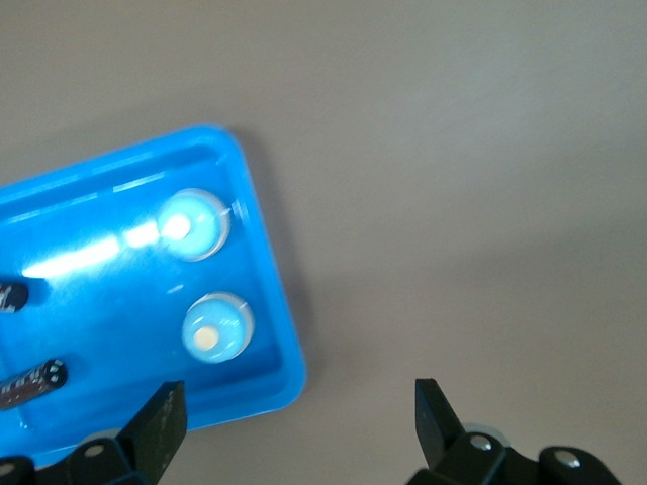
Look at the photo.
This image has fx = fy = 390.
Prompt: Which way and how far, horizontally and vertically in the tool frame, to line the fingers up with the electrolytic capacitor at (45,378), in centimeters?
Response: left by 25.4, down by 9.1

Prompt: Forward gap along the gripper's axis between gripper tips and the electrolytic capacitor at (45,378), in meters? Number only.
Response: 0.198

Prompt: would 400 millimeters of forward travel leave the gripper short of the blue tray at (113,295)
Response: no

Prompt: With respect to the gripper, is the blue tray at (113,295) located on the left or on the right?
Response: left

